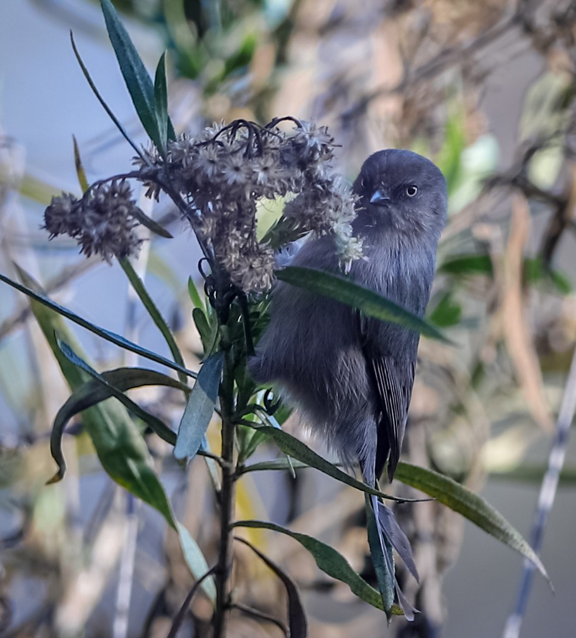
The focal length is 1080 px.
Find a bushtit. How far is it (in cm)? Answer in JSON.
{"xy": [355, 343], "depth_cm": 23.5}
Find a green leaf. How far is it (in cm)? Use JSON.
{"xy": [117, 439], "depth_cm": 23.0}
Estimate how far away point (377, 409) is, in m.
0.246
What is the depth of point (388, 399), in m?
0.243
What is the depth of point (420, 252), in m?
0.259
